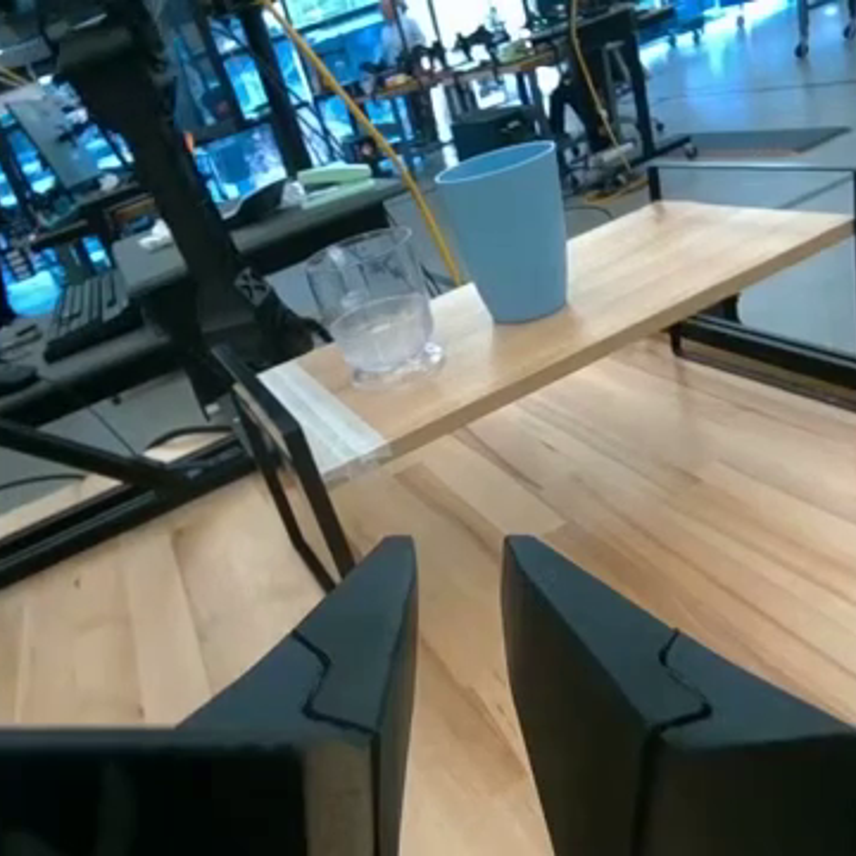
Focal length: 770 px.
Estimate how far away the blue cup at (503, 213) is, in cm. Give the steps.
Real span ≈ 11.5 cm
Opposite edges: (493, 153), (521, 322)
Span in the image = √((521 - 493)² + (322 - 153)²) = 171 px
Depth = focal length × real span / span in the image = 770 × 11.5 / 171 = 51.8 cm
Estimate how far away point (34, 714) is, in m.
0.55
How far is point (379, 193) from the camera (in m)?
1.16
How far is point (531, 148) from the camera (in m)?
0.51
